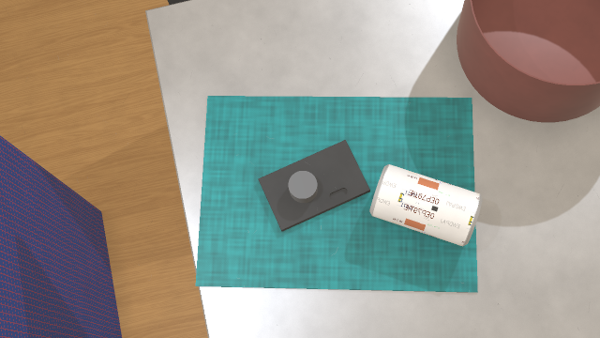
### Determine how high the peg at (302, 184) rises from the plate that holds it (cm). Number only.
2.2

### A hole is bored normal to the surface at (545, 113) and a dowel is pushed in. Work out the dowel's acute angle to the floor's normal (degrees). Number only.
89

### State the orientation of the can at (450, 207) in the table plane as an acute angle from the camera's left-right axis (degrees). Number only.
20

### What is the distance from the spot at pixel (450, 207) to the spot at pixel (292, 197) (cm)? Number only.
19.9

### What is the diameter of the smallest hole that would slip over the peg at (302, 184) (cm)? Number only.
3.6

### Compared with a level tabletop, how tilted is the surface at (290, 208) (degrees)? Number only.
0

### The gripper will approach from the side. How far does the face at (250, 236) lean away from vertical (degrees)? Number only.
90

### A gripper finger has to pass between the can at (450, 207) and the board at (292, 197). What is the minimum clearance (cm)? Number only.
0.9

